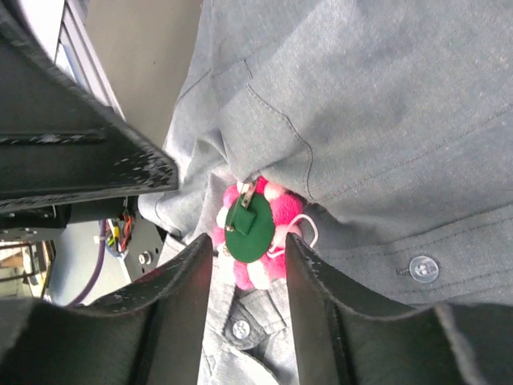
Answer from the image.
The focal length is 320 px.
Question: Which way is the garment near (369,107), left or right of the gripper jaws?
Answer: right

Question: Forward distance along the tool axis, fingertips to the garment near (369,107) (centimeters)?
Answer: about 4.1 centimeters

